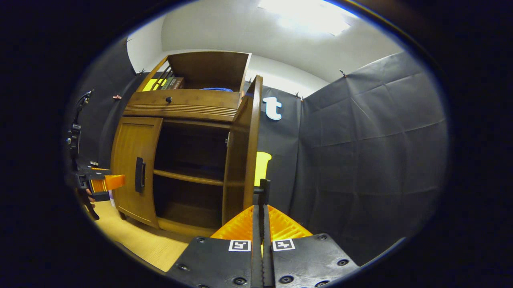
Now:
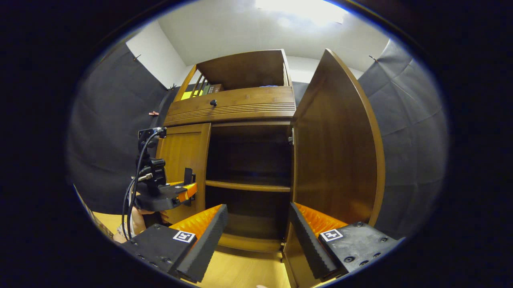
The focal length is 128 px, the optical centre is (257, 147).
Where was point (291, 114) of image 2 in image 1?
[231, 119]
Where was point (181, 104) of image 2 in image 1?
[142, 96]
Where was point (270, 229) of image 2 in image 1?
[211, 220]
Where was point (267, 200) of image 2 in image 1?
[208, 193]
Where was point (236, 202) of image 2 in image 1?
[181, 194]
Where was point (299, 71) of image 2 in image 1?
[265, 74]
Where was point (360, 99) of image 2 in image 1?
[252, 126]
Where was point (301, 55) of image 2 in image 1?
[274, 57]
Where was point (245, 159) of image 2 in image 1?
[191, 153]
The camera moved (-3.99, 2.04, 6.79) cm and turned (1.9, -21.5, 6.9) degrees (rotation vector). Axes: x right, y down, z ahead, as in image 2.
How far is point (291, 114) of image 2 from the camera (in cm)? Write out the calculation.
Same point in image 1: (231, 119)
Lens distortion: too large to triangulate
Depth ≈ 37.2 cm
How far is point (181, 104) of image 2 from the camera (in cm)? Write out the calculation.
Same point in image 1: (142, 96)
Lens distortion: too large to triangulate
Depth ≈ 48.3 cm
